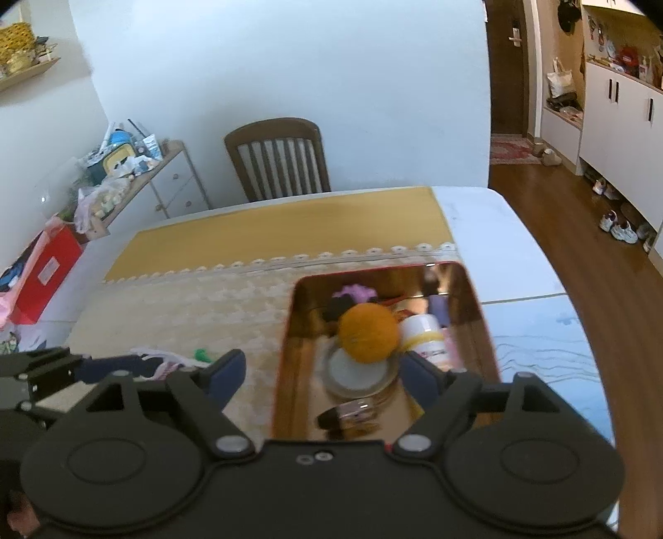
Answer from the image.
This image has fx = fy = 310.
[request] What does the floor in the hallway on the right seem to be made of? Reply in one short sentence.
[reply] It seems to be made of wood or a wood-look laminate.
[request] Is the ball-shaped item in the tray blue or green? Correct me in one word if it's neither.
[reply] Orange
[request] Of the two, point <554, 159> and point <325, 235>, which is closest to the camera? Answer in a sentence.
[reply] Of the two, point <554, 159> and point <325, 235>, the one nearest the camera is point <325, 235>.
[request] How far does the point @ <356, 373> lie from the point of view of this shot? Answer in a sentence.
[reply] Seen from the camera, the point @ <356, 373> lies at a depth of 10.7 inches.
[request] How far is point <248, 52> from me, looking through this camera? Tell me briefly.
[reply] Point <248, 52> lies at roughly 34.5 inches from the camera.
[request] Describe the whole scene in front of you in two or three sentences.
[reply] I'm looking over a table with a runner on it and a shiny tray holding assorted small items, with my dark gripper in the foreground. A slatted chair stands behind the table near a plain wall, and a cluttered cabinet is to the left. On the right, a hallway with white cupboards and shoes leads to a door.
